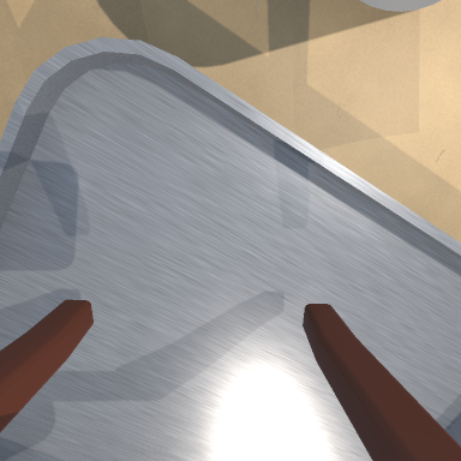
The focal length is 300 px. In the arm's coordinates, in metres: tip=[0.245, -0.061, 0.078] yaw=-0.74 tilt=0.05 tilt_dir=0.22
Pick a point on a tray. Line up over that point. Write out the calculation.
Tray: pixel (210, 277)
Spot straight below the gripper: (202, 289)
Offset right in the picture: about 0.003 m
Offset up in the picture: about 0.006 m
Picture right, in the arm's axes = (cos(yaw), sin(yaw)) = (cos(-0.74), sin(-0.74)) = (0.738, -0.674)
Picture up, in the arm's axes = (-sin(yaw), cos(yaw)) = (0.674, 0.738)
Move = offset right * picture right + offset up * picture up = 0.003 * (0.738, -0.674) + 0.006 * (0.674, 0.738) = (0.006, 0.002) m
New position = tip + move = (0.245, -0.061) + (0.006, 0.002) = (0.251, -0.059) m
Distance to move = sqrt(0.006^2 + 0.002^2) = 0.006 m
Lined up already (within 0.02 m)? 0.006 < 0.02, so yes
